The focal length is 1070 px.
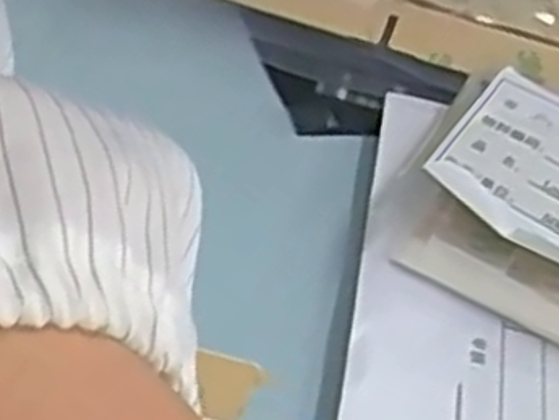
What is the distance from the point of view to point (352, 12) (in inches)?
13.17

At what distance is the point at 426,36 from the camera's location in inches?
13.15

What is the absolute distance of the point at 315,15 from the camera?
334 millimetres

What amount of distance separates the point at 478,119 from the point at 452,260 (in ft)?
0.139

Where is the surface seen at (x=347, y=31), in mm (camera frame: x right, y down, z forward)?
(21, -55, 333)

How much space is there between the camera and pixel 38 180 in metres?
0.134

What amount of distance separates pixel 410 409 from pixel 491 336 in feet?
0.111

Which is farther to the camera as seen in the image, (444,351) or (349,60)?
(349,60)

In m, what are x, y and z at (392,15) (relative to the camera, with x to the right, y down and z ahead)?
(0.035, -0.060, 0.335)

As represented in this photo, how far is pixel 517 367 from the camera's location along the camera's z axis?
0.871 ft

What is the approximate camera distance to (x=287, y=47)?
33.0 centimetres

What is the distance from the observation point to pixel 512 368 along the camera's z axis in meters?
0.265

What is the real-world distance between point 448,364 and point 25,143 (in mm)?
149

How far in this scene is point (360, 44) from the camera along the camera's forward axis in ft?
1.087

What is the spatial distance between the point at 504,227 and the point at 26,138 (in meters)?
0.160

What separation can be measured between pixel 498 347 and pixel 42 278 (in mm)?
165

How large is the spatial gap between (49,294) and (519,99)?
0.665 feet

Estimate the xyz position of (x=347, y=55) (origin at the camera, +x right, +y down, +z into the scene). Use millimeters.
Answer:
(21, -47, 331)

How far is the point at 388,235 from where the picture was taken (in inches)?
10.83

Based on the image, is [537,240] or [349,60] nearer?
[537,240]
